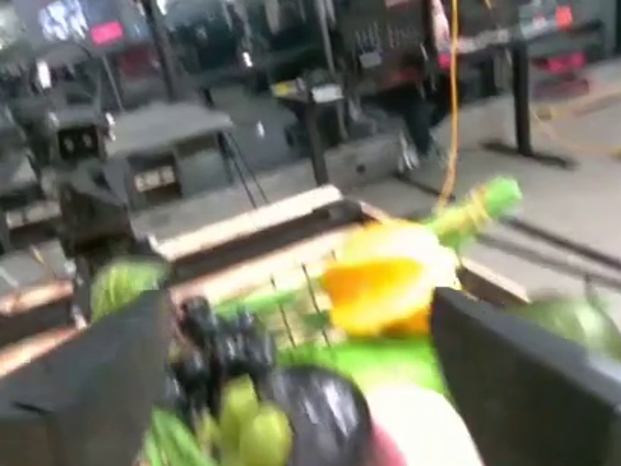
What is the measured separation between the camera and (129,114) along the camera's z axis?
4.614 ft

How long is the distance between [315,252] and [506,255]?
1.665m

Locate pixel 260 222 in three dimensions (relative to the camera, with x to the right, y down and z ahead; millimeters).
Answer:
(-82, -17, 786)

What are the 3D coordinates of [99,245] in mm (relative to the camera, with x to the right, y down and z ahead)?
(-277, 16, 620)

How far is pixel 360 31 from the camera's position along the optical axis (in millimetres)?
2151

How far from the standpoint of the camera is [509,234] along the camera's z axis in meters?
2.294

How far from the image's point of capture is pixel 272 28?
11.303 feet

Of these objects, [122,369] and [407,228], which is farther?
[407,228]

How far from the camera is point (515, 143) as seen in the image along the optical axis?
3297 mm

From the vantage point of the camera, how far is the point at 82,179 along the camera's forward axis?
44.5cm

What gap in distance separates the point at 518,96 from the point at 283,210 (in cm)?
264.1

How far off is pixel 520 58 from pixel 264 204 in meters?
1.710

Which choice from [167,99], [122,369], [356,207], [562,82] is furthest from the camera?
[562,82]

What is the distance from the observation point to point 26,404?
5.6 cm

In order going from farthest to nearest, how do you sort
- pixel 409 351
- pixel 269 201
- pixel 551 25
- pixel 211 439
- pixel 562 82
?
pixel 562 82, pixel 269 201, pixel 551 25, pixel 409 351, pixel 211 439

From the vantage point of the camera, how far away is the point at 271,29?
3447 mm

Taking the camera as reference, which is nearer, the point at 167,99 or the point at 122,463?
the point at 122,463

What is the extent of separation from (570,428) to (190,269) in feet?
2.098

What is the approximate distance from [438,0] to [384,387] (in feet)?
7.925

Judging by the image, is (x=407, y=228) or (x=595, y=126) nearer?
(x=407, y=228)

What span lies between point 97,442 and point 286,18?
3723 millimetres

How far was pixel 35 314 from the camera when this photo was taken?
0.619 m

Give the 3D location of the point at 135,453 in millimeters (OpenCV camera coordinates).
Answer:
(-31, 39, 86)
